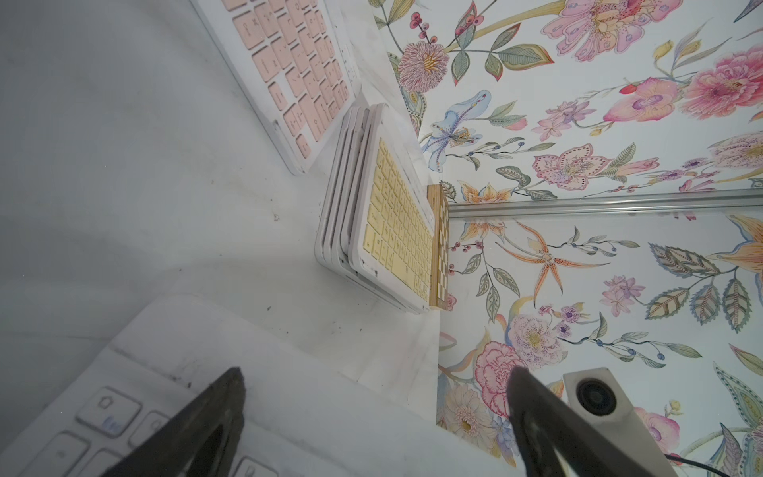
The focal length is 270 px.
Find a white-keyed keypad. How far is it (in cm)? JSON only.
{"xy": [109, 411], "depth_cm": 8.0}
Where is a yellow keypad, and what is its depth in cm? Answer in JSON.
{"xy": [398, 237], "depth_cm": 27.4}
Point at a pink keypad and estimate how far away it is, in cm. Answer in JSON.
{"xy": [284, 20], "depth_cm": 17.3}
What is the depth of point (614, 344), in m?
0.606
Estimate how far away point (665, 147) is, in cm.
52.3
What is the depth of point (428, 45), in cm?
40.3
